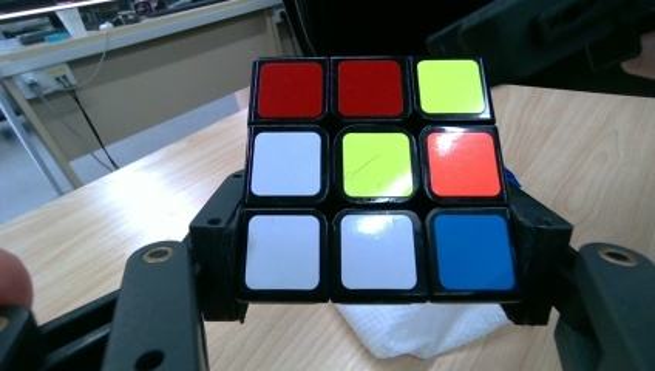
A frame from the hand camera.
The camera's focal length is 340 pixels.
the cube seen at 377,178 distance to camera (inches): 3.1
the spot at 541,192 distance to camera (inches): 11.0
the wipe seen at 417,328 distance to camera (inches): 7.5
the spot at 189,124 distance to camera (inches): 76.4
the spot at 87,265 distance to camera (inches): 11.5
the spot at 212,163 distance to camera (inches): 16.5
